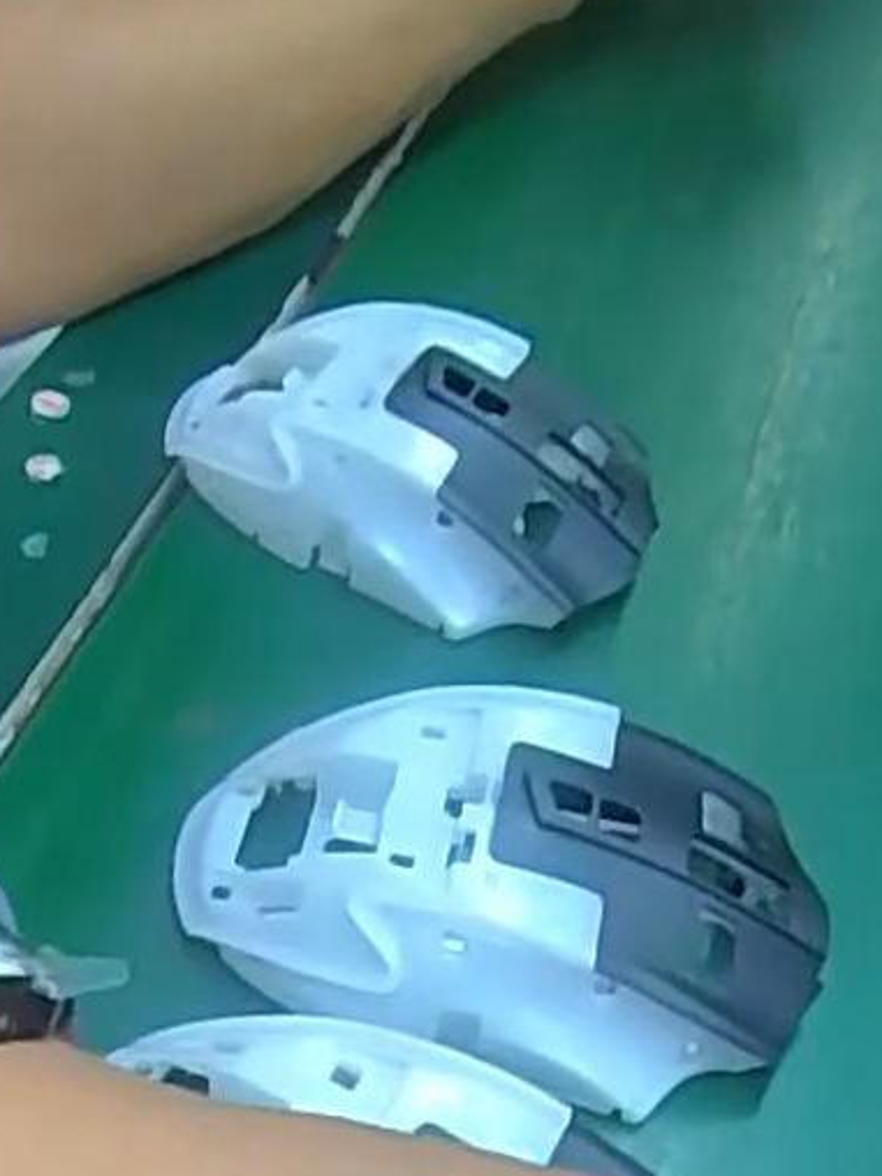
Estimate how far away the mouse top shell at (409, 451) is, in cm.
35.2
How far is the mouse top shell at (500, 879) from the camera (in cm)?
27.5
